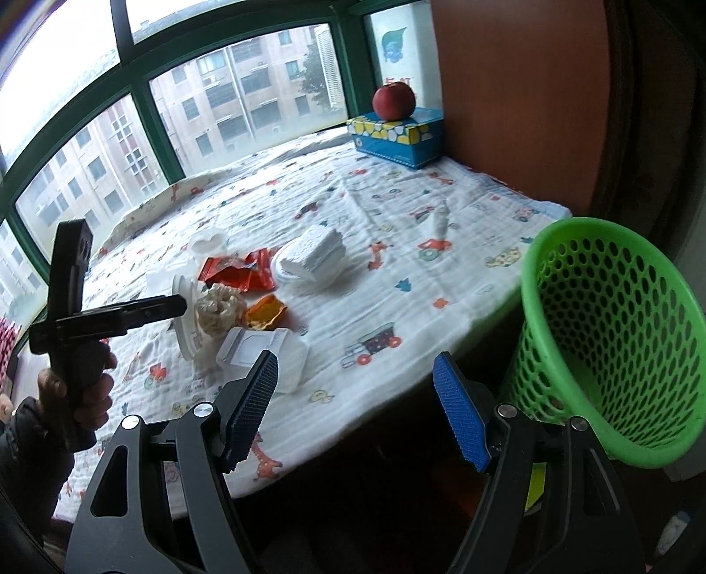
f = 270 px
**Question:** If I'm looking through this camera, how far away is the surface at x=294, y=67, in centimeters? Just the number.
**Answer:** 60.5

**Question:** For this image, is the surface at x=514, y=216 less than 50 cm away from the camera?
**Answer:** Yep.

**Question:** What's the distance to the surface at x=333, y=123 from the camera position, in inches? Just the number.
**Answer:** 30.8

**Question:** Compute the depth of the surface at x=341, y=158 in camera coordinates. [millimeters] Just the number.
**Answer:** 587

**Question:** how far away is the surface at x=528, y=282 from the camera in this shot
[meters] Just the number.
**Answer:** 0.178

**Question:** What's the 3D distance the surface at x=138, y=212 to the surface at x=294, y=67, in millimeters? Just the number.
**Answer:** 622

